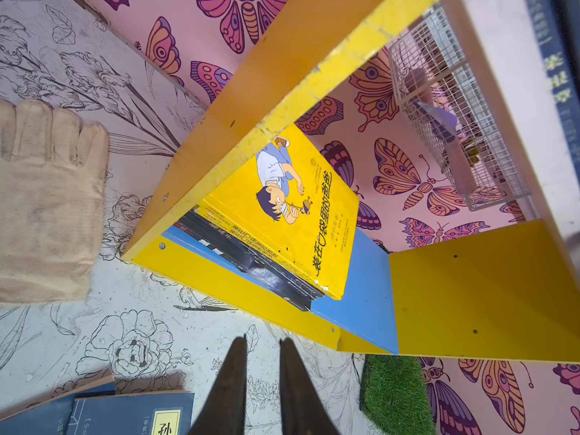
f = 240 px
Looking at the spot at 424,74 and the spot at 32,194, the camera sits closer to the spot at 32,194.
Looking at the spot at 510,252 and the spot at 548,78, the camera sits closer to the spot at 548,78.
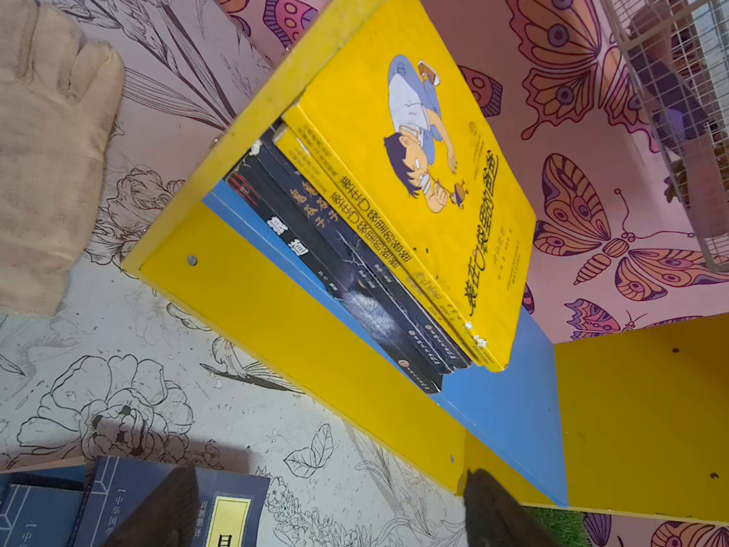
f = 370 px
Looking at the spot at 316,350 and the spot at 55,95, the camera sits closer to the spot at 55,95.
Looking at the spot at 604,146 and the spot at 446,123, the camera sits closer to the spot at 446,123.
